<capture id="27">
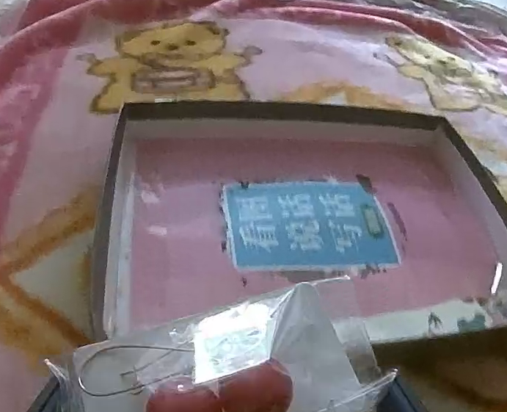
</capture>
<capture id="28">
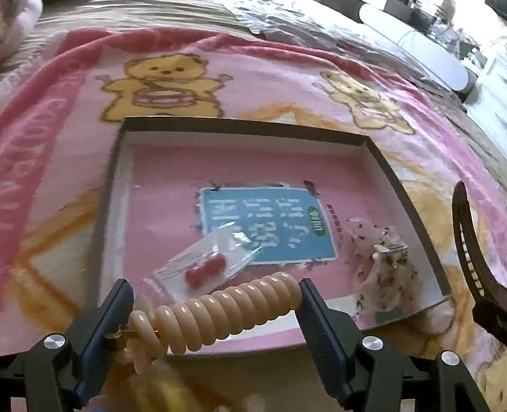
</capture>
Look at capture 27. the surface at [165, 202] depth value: 13.0 in
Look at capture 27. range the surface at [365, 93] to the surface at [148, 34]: 10.8 in
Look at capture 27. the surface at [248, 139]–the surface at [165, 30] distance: 10.0 in
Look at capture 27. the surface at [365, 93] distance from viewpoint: 19.4 in
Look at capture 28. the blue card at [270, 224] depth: 10.4 in
